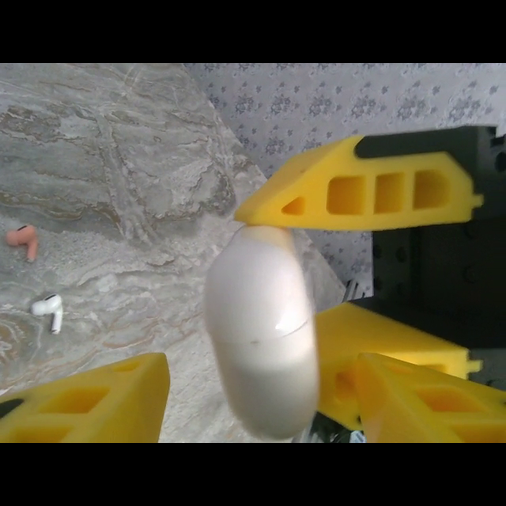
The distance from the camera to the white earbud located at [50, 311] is 256 mm.
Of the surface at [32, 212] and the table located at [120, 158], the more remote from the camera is the table located at [120, 158].
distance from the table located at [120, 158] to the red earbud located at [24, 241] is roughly 177 mm
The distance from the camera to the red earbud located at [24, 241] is 268 mm.
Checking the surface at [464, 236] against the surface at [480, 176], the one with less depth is the surface at [480, 176].
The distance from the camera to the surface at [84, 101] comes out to 404 mm.
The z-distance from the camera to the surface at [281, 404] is 80 mm.
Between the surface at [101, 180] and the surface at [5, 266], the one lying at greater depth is the surface at [101, 180].
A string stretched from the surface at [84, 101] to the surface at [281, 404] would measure 465 mm.
